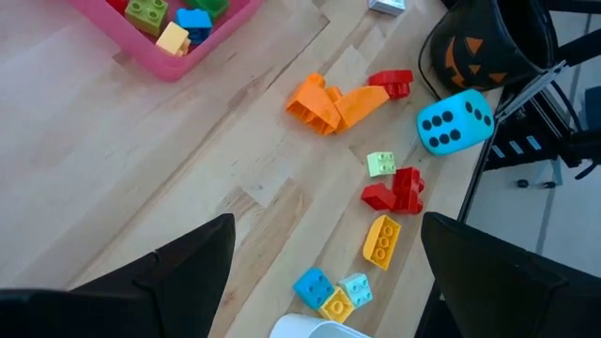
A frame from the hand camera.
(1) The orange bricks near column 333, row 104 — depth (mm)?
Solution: 384 mm
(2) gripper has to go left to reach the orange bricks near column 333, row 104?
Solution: no
